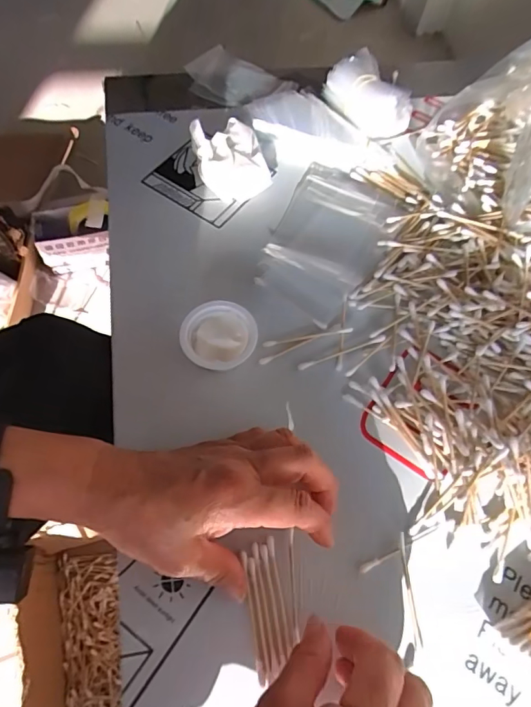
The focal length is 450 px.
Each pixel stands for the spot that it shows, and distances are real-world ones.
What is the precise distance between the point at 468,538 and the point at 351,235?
0.829 feet

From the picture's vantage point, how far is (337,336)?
35.8cm

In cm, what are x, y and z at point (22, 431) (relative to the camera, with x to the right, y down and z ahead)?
(-14.2, 4.6, 26.4)

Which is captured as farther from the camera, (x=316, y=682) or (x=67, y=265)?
(x=67, y=265)

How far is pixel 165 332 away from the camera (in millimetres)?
365

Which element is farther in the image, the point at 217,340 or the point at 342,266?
the point at 342,266

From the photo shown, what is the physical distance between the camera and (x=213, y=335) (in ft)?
1.093

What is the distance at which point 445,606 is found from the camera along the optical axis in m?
0.285

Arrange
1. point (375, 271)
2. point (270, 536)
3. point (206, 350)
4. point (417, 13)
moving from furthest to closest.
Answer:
point (417, 13) > point (375, 271) > point (206, 350) > point (270, 536)

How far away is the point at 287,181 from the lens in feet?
1.418

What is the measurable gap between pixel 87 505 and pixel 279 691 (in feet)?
0.438

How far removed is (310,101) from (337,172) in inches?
3.04

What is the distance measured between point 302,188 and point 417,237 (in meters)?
0.113

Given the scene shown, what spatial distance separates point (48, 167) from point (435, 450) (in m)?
1.011

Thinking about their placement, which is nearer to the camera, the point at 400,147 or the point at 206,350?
the point at 206,350

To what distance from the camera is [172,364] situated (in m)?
0.350

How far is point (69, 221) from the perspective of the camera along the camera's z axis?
84.6cm

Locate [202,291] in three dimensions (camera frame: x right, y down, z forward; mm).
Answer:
(-54, -53, 383)

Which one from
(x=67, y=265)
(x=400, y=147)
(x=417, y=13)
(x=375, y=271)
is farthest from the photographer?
(x=417, y=13)

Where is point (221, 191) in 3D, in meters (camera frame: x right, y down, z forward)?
(-0.041, -0.149, 0.417)

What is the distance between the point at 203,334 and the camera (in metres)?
0.335

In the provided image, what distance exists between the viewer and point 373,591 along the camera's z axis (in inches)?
11.22

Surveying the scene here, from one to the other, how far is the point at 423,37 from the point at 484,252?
136.2 cm
